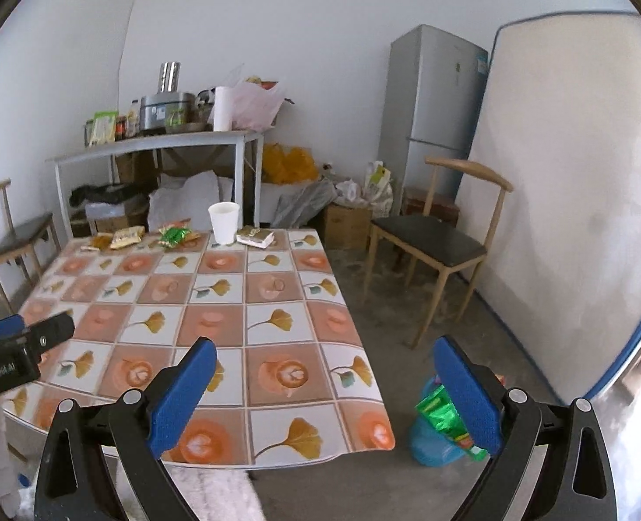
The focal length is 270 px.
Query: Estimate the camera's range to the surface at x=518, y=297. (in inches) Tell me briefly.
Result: I'd say 41.3 inches.
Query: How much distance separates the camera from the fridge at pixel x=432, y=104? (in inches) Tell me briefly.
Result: Close to 57.5 inches.
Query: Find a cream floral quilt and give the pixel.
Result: There isn't a cream floral quilt in this view.
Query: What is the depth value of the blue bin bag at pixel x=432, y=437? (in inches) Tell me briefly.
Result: The blue bin bag at pixel x=432, y=437 sits about 20.6 inches away.
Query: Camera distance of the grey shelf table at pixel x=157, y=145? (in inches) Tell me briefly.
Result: Its depth is about 35.1 inches.
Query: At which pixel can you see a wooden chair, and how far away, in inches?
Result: x=432, y=240, 37.0 inches
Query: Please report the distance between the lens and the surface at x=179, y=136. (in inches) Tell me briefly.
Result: That's 33.7 inches.
